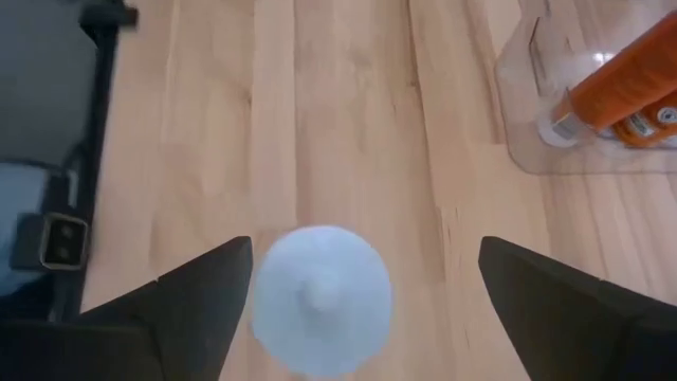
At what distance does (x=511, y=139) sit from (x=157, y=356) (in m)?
0.39

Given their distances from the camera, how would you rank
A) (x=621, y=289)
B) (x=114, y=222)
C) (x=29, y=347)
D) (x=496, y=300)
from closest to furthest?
(x=29, y=347) < (x=621, y=289) < (x=496, y=300) < (x=114, y=222)

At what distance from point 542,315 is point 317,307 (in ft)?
0.19

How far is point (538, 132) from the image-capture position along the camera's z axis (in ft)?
1.20

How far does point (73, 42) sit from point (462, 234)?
46.6 centimetres

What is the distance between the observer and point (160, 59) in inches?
14.83

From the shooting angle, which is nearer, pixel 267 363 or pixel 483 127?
pixel 267 363

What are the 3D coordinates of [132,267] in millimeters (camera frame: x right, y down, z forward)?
(-189, 70, 317)

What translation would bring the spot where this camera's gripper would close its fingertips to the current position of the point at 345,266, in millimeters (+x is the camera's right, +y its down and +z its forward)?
(-7, 5, 1)

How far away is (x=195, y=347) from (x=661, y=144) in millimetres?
488

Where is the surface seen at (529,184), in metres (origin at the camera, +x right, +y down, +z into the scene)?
(0.201, -0.008, 0.353)

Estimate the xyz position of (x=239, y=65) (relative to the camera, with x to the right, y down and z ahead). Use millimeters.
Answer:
(-107, -141, 378)

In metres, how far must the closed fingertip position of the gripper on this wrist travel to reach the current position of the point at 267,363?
0.24

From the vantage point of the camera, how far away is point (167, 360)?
0.203ft

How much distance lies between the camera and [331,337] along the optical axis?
10.4 centimetres

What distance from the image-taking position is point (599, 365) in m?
0.06

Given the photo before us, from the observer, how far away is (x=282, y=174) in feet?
1.14

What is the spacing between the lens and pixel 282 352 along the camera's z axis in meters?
0.10

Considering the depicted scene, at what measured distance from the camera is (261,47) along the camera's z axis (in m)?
0.39

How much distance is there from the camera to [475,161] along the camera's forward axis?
358mm

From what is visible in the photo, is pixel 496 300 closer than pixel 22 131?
Yes

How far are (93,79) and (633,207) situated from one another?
58.6 centimetres

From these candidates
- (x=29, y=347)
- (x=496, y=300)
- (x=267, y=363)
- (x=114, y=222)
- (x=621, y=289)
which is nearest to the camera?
(x=29, y=347)

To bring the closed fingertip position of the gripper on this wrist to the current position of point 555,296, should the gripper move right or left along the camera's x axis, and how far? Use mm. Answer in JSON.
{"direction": "right", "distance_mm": 38}

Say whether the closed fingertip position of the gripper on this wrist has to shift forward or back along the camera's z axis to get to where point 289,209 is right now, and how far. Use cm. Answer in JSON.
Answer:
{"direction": "forward", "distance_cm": 22.8}

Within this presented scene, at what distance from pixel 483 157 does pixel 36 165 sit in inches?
17.48
